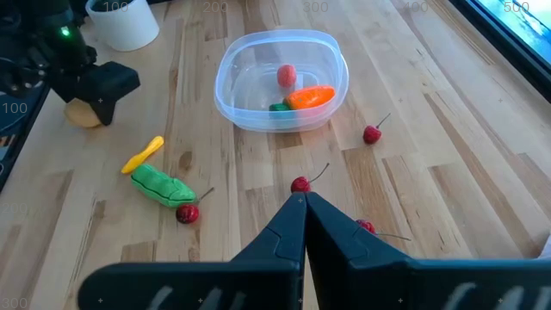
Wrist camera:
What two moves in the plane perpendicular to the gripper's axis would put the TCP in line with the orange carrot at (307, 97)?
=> Right 1.0 inches, then up 0.0 inches.
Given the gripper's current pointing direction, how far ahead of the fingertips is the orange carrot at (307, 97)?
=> Roughly 10.5 inches.
